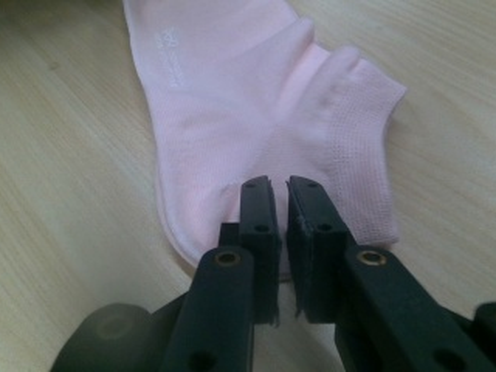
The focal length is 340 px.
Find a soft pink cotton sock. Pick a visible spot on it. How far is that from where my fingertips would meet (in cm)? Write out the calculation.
Where the fingertips would meet: at (275, 205), depth ~ 11.2 cm
Soft pink cotton sock: at (270, 107), depth ~ 13.1 cm
Ahead = object depth - fingertip depth = 13.1 - 11.2 = 1.9 cm
Right of the fingertips ~ 0.0 cm
Down from the fingertips ~ -3.7 cm
Distance = sqrt(ahead**2 + right**2 + down**2) = sqrt(1.9**2 + 0.0**2 + (-3.7)**2) = 4.2 cm
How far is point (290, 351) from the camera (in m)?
0.098
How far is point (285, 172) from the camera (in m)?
0.110
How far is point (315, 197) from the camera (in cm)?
8.4
